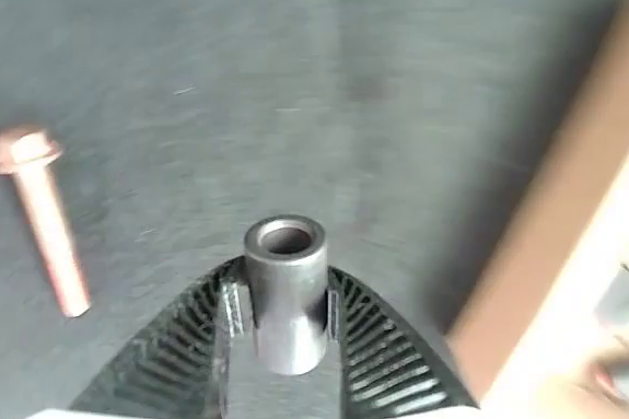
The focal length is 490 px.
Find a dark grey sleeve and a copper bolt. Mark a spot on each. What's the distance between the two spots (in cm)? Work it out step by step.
Dark grey sleeve: at (284, 322), depth ≈ 12.0 cm
Copper bolt: at (39, 217), depth ≈ 18.1 cm
Difference in the image plane ≈ 9.6 cm
Depth difference = 18.1 - 12.0 = 6.1 cm
Distance = √(difference in the image plane² + depth difference²) = √(9.6² + 6.1²) = 11.4 cm
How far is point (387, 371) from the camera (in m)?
0.092
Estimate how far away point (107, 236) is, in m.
0.193
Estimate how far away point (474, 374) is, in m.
0.197
